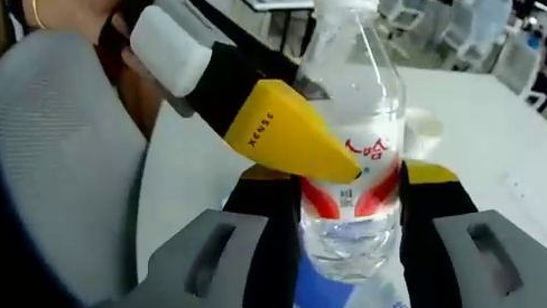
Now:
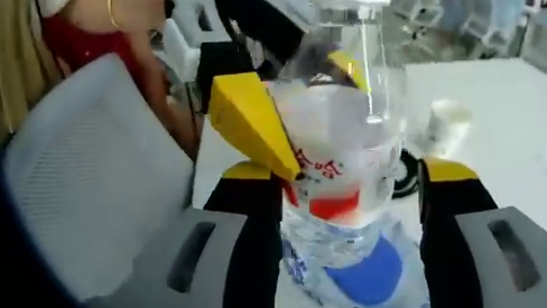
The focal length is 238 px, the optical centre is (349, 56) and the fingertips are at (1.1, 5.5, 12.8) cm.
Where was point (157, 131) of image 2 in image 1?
[122, 117]
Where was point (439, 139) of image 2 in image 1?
[407, 149]
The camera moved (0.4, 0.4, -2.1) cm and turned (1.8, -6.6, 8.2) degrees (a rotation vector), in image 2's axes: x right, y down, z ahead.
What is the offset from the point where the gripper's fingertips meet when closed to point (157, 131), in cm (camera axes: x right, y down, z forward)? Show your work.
In image 1: (122, 117)
Lens distortion: too large to triangulate
Depth ≈ 21.3 cm
Right of the camera ≈ -24.0 cm
Down from the camera ≈ 9.4 cm
Offset = (right, down, depth) − fingertips = (-24.0, 9.4, 21.3) − (1.1, 5.5, 12.8) = (-25.1, 3.9, 8.5) cm
If I closed now, would that point be between the fingertips? no
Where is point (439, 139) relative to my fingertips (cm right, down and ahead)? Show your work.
In image 1: (407, 149)
Lens distortion: too large to triangulate
Depth ≈ 32.9 cm
Right of the camera ≈ 13.7 cm
Down from the camera ≈ 12.7 cm
Offset = (right, down, depth) − fingertips = (13.7, 12.7, 32.9) − (1.1, 5.5, 12.8) = (12.6, 7.2, 20.1) cm
If I closed now, would that point be between the fingertips? no
